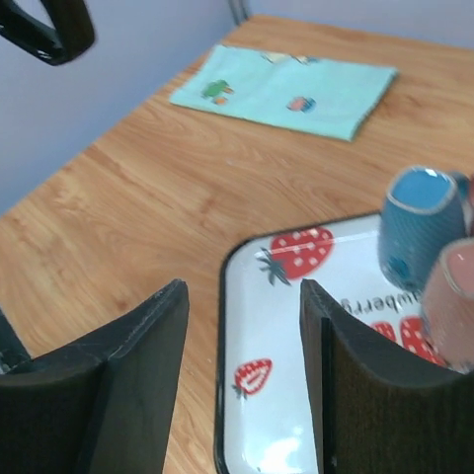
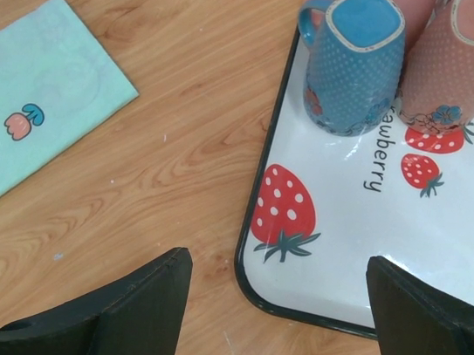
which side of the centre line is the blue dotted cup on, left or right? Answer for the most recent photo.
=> right
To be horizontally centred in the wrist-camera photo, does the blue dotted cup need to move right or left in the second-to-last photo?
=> left
